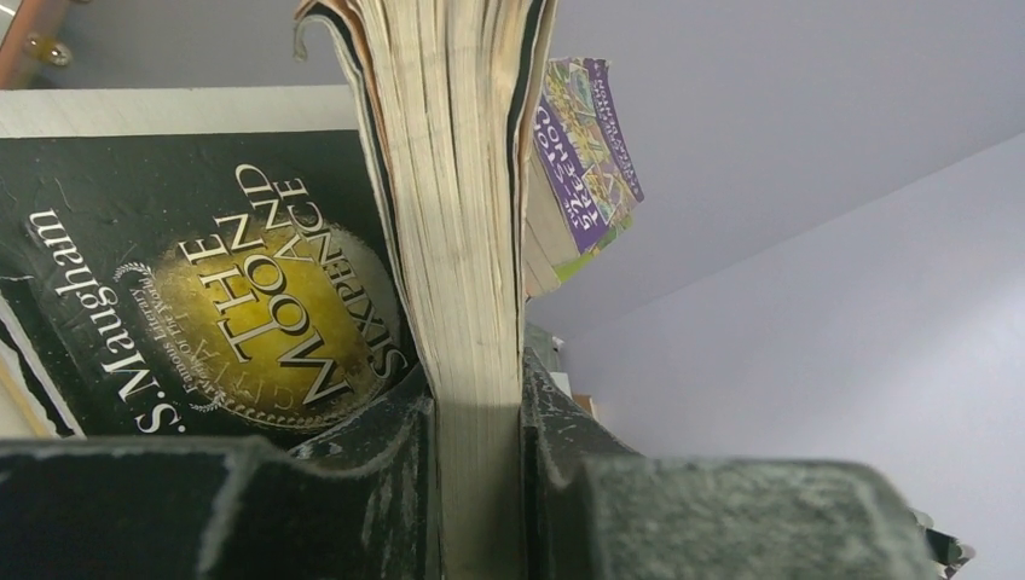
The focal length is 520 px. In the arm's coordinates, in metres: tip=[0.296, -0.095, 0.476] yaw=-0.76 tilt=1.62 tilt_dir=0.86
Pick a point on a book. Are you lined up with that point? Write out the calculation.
Book: at (585, 186)
Where the gripper would land if lowered vertically: (323, 442)
Gap right in the picture ~ 0.107 m
Gap up in the picture ~ 0.212 m
Picture right, in the arm's axes = (cos(yaw), sin(yaw)) = (cos(-0.76), sin(-0.76)) = (0.725, -0.689)
Picture up, in the arm's axes = (-sin(yaw), cos(yaw)) = (0.689, 0.725)
Move = gap right * picture right + gap up * picture up = 0.107 * (0.725, -0.689) + 0.212 * (0.689, 0.725) = (0.224, 0.080) m
Target = tip + move = (0.296, -0.095) + (0.224, 0.080) = (0.520, -0.015) m
Distance to move = sqrt(0.224**2 + 0.080**2) = 0.238 m
Lined up (within 0.02 m)? 0.238 >= 0.02, so no
